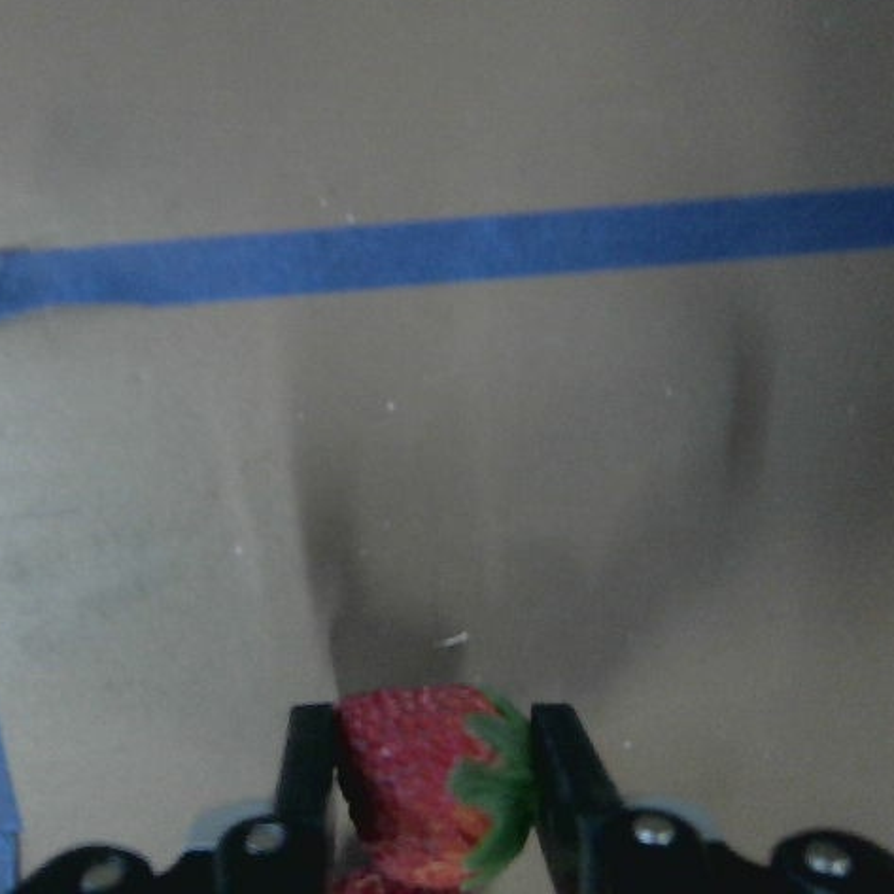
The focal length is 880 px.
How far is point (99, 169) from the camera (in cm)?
13.3
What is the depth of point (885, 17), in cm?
13.4
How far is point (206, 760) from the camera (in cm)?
16.8
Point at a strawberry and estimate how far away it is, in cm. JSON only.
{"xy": [435, 781], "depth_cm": 13.2}
